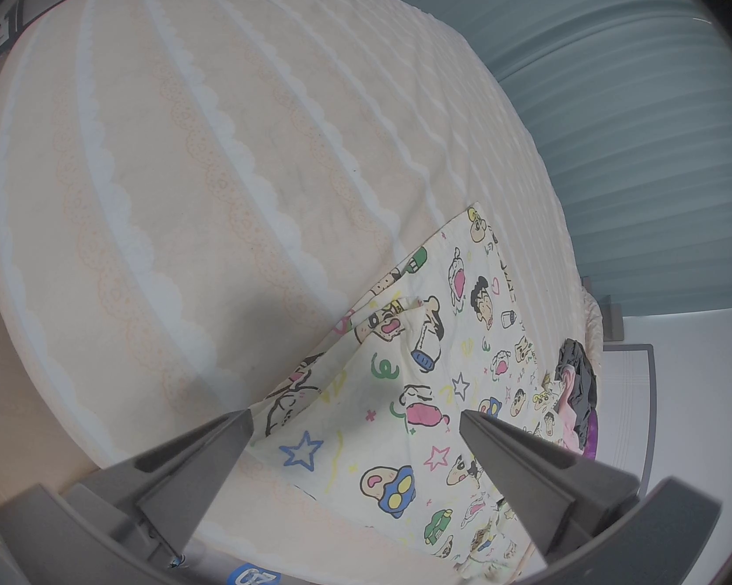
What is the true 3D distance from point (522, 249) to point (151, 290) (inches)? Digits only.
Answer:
19.5
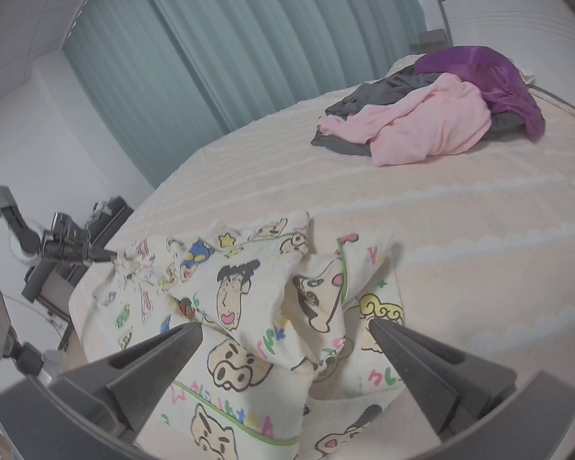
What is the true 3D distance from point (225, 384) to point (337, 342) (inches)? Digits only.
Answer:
2.9
